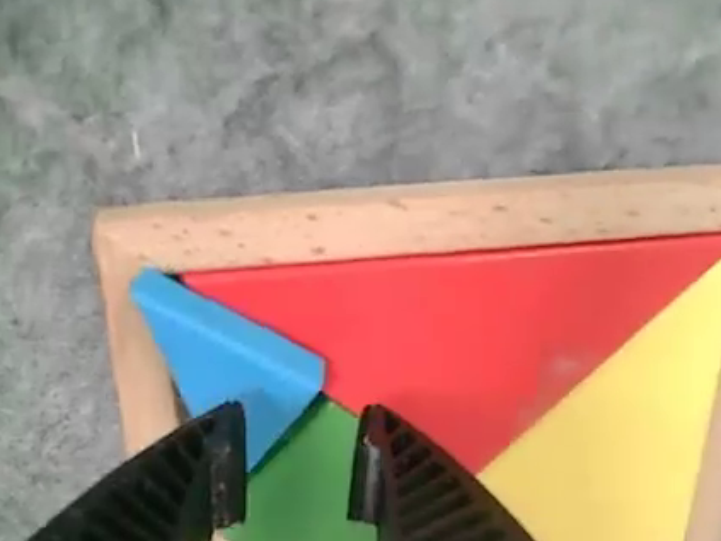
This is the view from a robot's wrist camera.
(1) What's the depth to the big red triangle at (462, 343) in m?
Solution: 0.147 meters
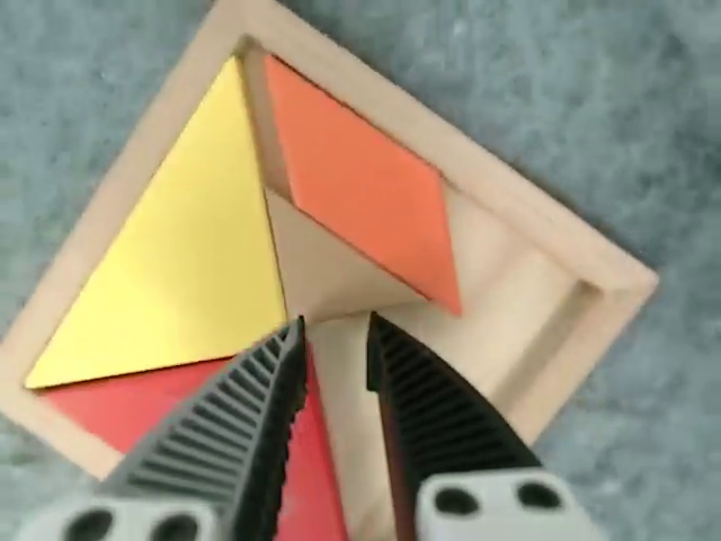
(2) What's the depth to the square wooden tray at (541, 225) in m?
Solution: 0.113 meters
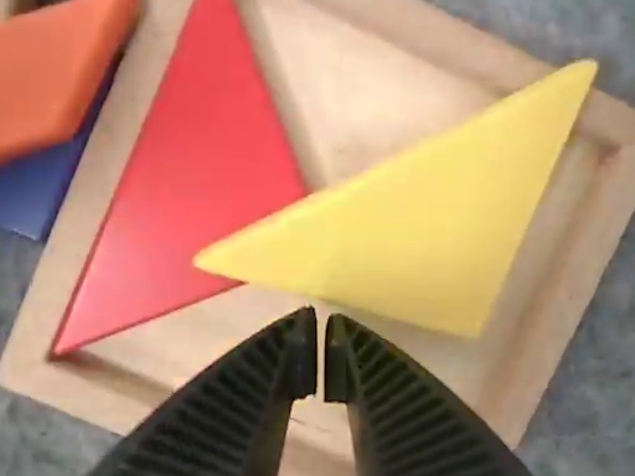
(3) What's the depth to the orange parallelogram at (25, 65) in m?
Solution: 0.127 meters
